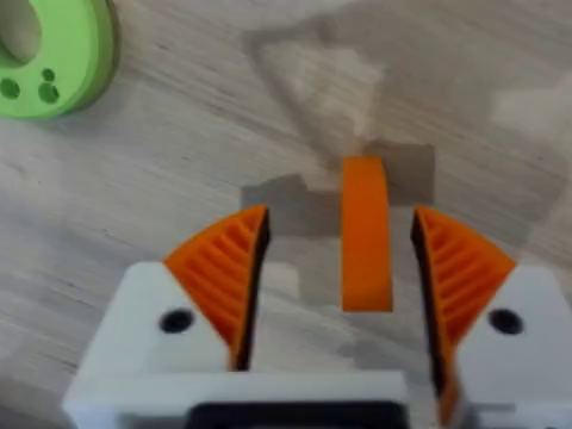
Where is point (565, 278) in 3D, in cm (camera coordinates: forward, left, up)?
(24.5, -16.6, -3.8)

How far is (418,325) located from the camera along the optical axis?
0.880ft

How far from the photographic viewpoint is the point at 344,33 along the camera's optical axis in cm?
21.6

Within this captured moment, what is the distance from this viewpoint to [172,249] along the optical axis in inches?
10.68

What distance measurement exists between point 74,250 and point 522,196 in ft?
0.87

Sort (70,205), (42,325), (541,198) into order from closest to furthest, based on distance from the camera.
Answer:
(541,198), (70,205), (42,325)

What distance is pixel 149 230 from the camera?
10.56 inches

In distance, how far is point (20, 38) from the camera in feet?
0.77

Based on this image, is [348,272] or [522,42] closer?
[348,272]

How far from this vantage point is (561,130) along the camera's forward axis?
217 mm

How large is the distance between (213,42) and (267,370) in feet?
0.67

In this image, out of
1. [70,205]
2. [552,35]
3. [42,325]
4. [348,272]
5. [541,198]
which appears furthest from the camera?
[42,325]

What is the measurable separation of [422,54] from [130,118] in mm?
159

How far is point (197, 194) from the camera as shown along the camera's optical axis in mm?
256

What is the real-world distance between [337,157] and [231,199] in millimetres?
66

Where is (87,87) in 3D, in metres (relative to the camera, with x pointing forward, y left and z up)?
(0.225, 0.097, 0.063)

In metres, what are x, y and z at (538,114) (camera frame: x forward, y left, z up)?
(0.216, -0.132, 0.052)

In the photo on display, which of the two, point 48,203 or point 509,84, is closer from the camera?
point 509,84

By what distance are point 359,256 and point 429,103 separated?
104mm

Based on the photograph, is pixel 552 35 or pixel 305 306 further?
pixel 305 306

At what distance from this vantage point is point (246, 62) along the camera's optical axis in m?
0.23

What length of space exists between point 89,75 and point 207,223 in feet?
0.32

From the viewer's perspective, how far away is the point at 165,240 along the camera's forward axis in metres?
0.27
